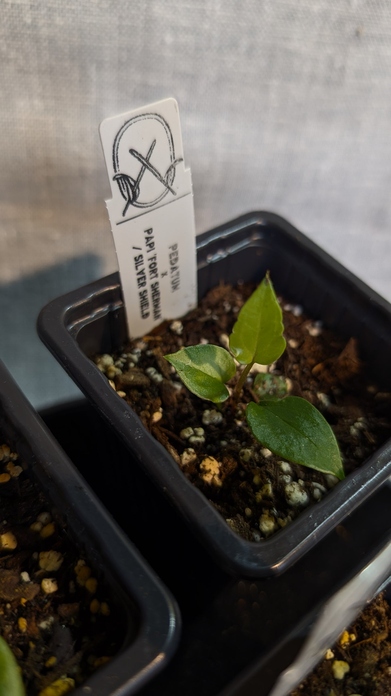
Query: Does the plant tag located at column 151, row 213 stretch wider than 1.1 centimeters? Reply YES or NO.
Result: YES.
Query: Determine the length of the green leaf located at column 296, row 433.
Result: Approx. 2.7 centimeters.
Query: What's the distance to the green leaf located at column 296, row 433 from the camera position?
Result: Approx. 17.1 centimeters.
